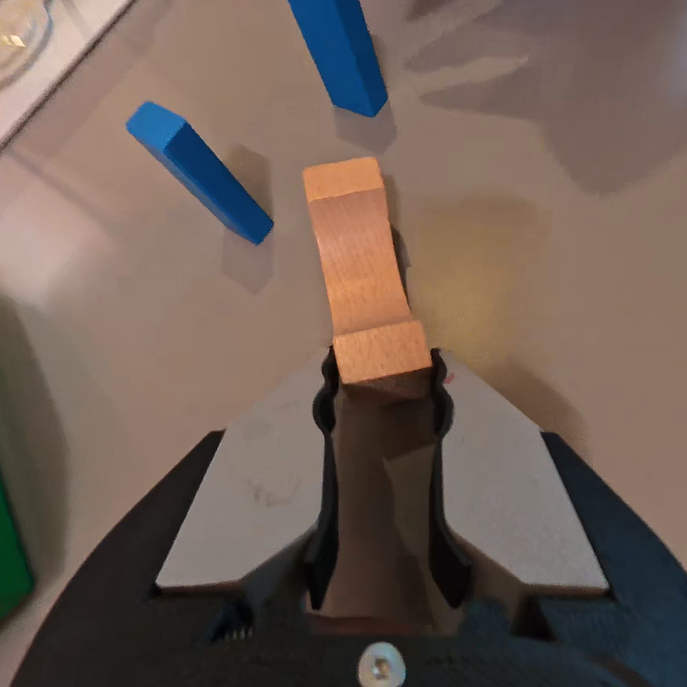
distance from camera to point (537, 130)?
A) 5.5 centimeters B) 3.1 centimeters C) 9.9 centimeters D) 17.6 centimeters
D
camera-to-point (41, 437) minus camera-to-point (176, 154)?
A) 4.1 centimeters B) 5.8 centimeters
B
Find which of point (418, 651) and point (227, 294) lies farther from the camera.
A) point (227, 294) B) point (418, 651)
A
